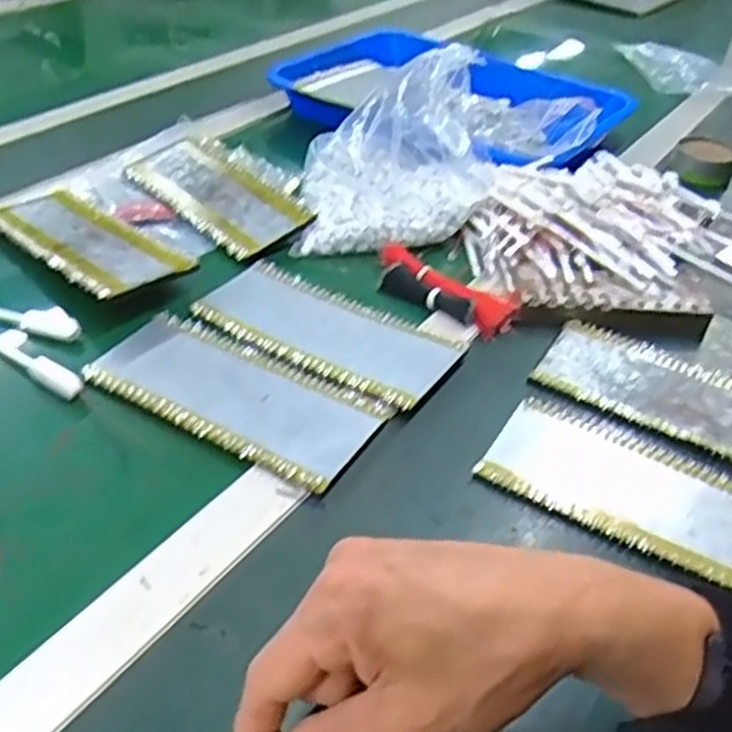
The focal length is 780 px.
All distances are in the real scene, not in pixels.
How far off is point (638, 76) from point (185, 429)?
886mm

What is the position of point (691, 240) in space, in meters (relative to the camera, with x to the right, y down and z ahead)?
(0.281, -0.108, 0.674)

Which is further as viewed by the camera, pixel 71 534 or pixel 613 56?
pixel 613 56

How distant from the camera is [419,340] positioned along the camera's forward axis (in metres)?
0.574

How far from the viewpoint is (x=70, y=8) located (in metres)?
1.218

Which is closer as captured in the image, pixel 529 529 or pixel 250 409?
pixel 529 529

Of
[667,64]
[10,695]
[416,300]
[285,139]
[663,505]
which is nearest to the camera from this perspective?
[10,695]

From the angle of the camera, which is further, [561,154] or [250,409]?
[561,154]

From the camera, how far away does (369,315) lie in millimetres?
604

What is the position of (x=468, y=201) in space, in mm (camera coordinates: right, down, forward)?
(92, -147, 701)

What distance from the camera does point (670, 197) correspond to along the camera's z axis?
0.739 meters

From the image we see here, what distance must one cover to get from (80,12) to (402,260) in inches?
34.65

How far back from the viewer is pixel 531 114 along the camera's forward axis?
0.735 meters

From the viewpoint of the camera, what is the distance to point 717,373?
570 mm

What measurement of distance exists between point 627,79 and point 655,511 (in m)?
0.834

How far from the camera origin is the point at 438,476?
48.9 cm

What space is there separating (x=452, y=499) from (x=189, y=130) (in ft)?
1.803

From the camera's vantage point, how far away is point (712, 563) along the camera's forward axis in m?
0.435

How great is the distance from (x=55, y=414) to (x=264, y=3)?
52.89 inches

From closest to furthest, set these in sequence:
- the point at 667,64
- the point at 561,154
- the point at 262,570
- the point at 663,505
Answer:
the point at 262,570, the point at 663,505, the point at 561,154, the point at 667,64

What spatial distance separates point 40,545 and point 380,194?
421 millimetres

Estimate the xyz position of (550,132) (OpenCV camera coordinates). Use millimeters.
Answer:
(194, -246, 821)

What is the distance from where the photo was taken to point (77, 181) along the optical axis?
73.8cm
